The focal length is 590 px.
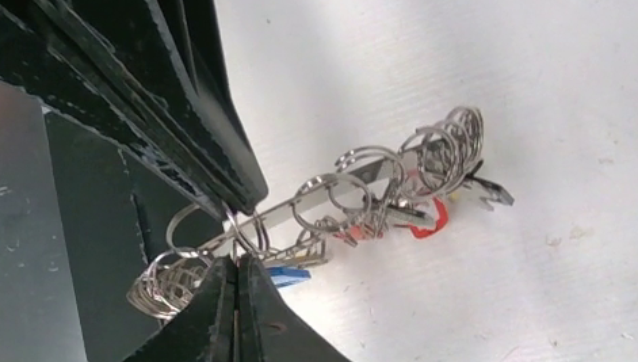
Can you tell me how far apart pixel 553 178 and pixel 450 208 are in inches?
2.25

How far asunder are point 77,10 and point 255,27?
1.014ft

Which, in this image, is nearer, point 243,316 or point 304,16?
point 243,316

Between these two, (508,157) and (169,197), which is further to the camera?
(169,197)

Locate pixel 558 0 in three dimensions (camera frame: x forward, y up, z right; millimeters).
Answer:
(358, 103, 136)

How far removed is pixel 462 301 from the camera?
1.141ft

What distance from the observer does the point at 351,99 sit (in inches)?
14.95

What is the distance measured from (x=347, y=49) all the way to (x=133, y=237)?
7.75 inches

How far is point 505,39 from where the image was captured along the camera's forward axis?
1.187ft

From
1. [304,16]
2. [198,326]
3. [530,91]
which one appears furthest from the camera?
[304,16]

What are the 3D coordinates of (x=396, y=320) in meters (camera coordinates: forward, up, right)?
(0.356, -0.084, 0.045)

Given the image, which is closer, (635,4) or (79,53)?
(79,53)

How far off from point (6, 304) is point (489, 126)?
14.66 inches

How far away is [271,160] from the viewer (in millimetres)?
388

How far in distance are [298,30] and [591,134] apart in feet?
0.613

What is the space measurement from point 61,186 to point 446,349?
0.973ft

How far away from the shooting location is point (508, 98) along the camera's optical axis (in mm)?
357

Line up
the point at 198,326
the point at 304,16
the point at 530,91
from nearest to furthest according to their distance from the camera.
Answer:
the point at 198,326, the point at 530,91, the point at 304,16

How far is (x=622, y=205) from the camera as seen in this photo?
33.4cm

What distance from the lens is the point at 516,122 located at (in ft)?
1.161

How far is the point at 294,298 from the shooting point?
373 millimetres

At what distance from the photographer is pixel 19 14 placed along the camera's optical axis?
10.0cm

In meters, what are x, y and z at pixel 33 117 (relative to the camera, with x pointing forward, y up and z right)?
(0.442, 0.051, -0.228)
